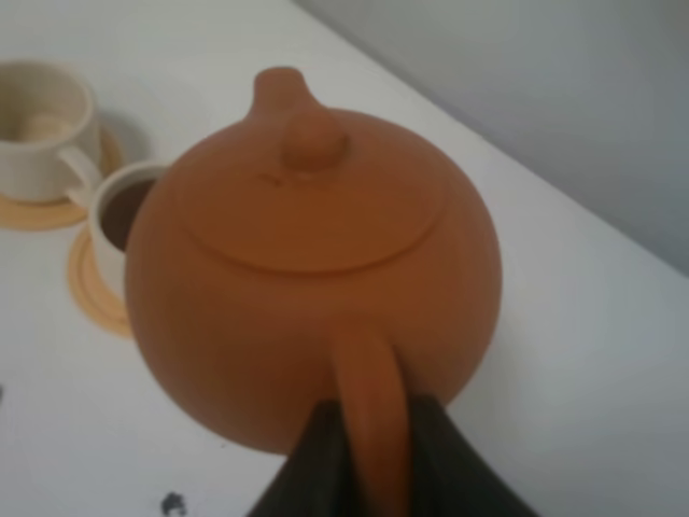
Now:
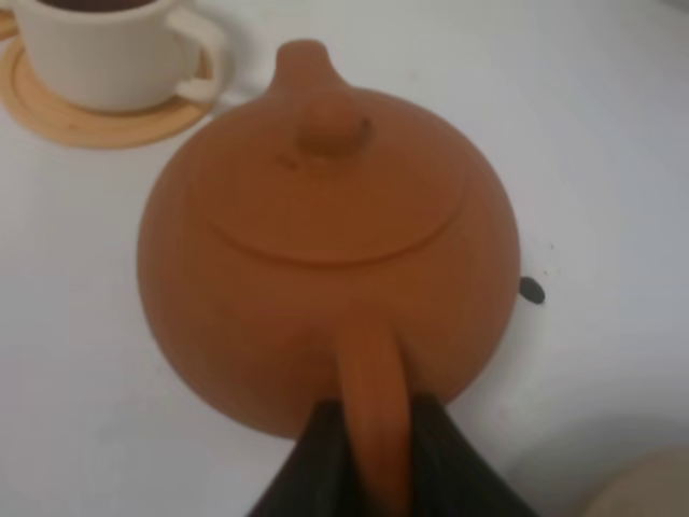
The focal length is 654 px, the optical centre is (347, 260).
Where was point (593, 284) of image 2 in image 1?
hidden
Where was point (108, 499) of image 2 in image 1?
out of view
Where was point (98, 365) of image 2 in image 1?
out of view
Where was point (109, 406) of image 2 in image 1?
out of view
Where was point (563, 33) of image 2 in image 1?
[511, 248]
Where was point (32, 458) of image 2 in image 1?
out of view
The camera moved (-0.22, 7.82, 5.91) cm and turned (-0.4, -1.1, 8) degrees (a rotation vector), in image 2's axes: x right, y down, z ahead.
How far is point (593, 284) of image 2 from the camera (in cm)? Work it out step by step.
Same point in image 1: hidden, so can't triangulate
Depth ≈ 21.5 cm
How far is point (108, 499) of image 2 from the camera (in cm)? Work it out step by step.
Same point in image 1: out of view, so can't triangulate
Depth ≈ 15.7 cm
